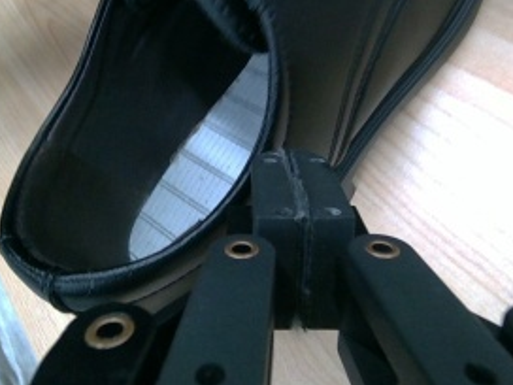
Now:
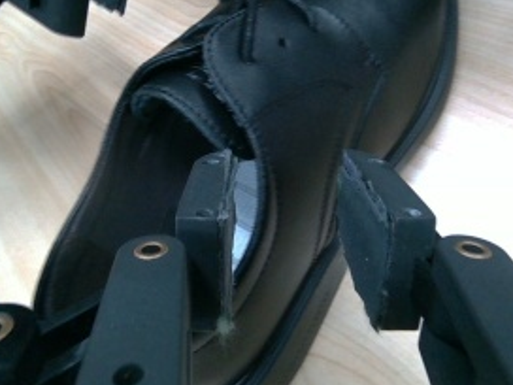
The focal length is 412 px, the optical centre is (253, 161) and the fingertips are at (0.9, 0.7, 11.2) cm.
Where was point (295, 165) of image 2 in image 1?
[313, 62]
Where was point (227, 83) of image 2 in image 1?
out of view
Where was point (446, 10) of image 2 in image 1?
out of view
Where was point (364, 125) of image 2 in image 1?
[391, 27]
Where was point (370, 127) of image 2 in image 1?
[396, 31]
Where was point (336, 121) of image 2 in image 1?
[361, 18]
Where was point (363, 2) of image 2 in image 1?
out of view
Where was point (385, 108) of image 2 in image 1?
[415, 11]
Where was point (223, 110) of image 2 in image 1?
out of view
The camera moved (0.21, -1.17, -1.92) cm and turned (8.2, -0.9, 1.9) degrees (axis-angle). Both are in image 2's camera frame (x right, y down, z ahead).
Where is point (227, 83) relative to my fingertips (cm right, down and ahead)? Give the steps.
In image 1: out of view, so can't triangulate
Estimated depth ≈ 13.2 cm
Right of the camera = (x - centre x) × depth / focal length = (227 - 253) × 13.2 / 412 = -0.8 cm
Down from the camera = (y - centre y) × depth / focal length = (83 - 161) × 13.2 / 412 = -2.5 cm
Offset = (right, down, depth) - fingertips = (-0.8, -2.5, 13.2) - (0.9, 0.7, 11.2) = (-1.7, -3.2, 2.0) cm
Between the fingers? no
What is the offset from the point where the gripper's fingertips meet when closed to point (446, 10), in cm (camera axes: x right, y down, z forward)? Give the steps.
In image 1: out of view, so can't triangulate
Estimated depth ≈ 19.8 cm
Right of the camera = (x - centre x) × depth / focal length = (446 - 253) × 19.8 / 412 = 9.3 cm
Down from the camera = (y - centre y) × depth / focal length = (10 - 161) × 19.8 / 412 = -7.3 cm
Offset = (right, down, depth) - fingertips = (9.3, -7.3, 19.8) - (0.9, 0.7, 11.2) = (8.4, -8.0, 8.6) cm
Between the fingers? no
